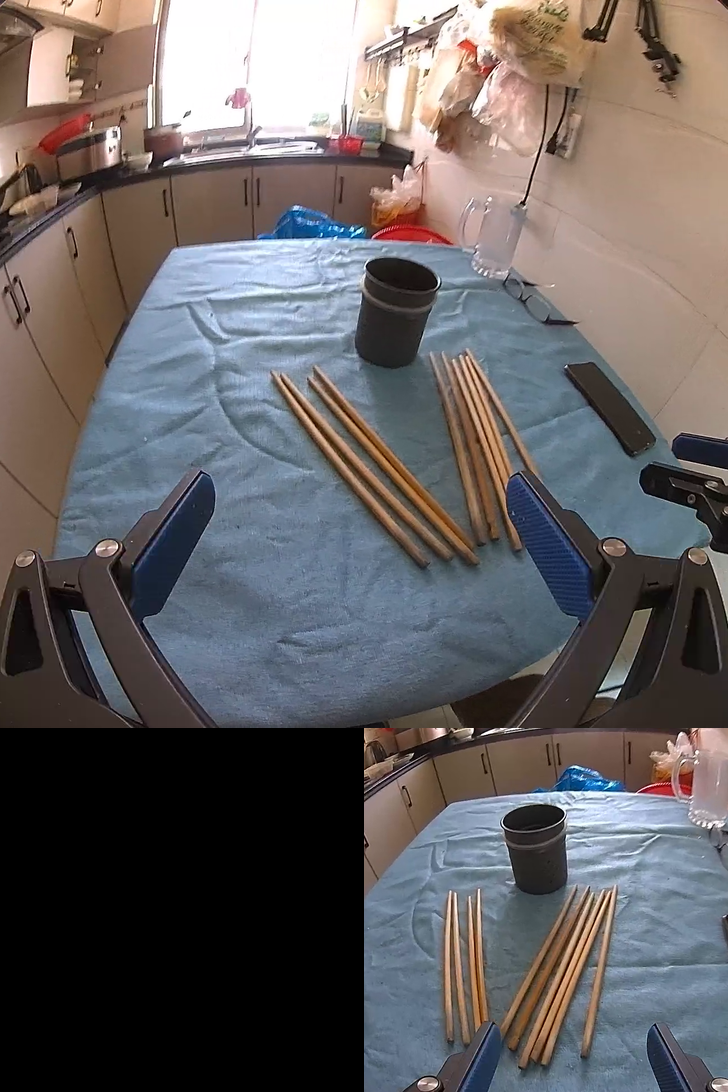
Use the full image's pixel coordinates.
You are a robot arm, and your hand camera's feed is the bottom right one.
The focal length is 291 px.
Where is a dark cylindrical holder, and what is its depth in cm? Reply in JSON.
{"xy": [537, 847], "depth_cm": 32.3}
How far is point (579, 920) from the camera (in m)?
0.344
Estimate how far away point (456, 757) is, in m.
1.278
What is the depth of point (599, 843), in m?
0.457
